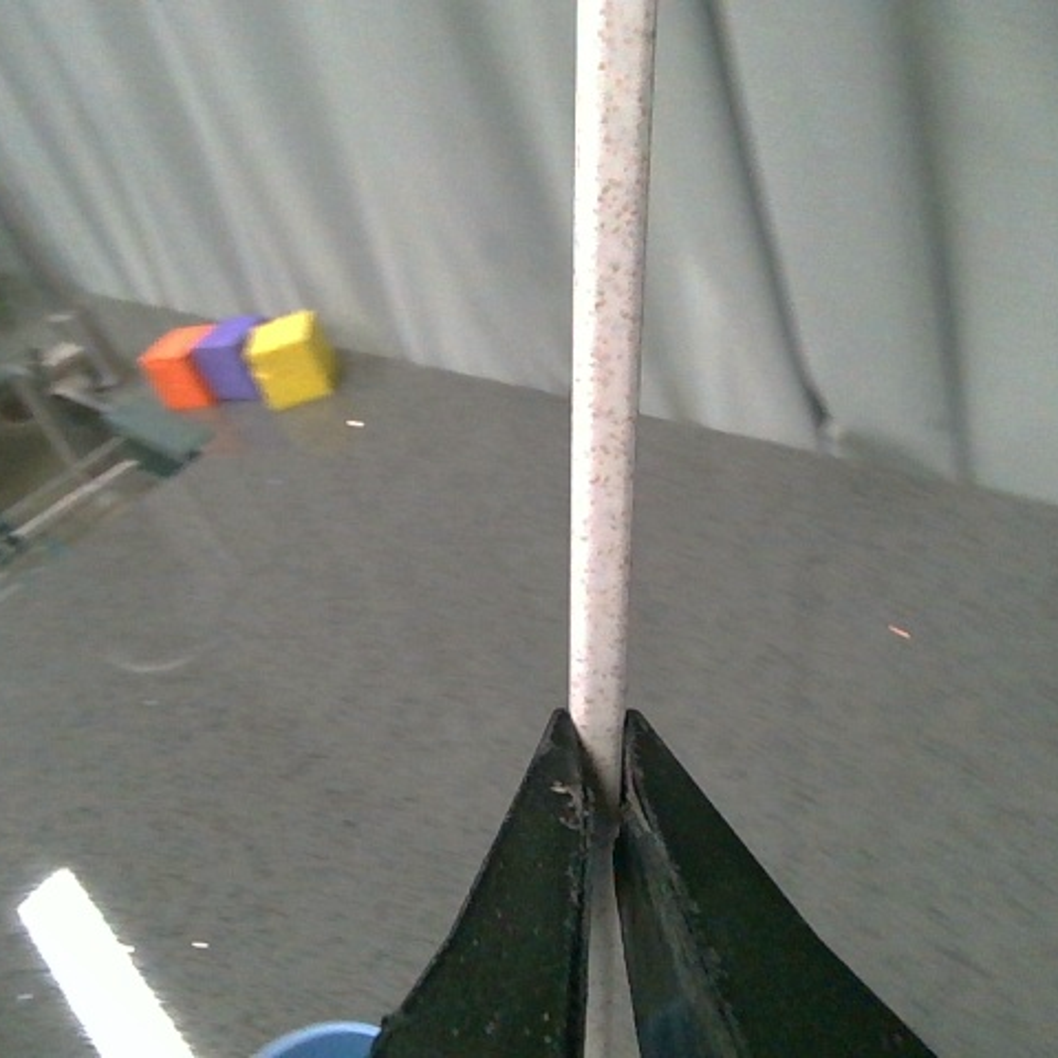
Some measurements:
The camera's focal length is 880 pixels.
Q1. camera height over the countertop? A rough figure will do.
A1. 35 centimeters

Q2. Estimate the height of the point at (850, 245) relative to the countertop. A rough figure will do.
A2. 14 centimeters

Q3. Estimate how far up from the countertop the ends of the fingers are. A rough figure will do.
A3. 27 centimeters

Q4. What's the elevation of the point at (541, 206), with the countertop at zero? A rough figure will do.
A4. 16 centimeters

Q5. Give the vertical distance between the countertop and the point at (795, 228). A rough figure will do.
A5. 15 centimeters

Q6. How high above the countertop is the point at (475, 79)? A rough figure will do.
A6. 24 centimeters

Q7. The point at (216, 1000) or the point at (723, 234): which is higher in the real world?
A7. The point at (723, 234)

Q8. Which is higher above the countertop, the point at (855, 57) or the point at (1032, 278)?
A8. The point at (855, 57)

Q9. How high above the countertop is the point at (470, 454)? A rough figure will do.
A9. 0 centimeters

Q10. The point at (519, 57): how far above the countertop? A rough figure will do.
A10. 25 centimeters

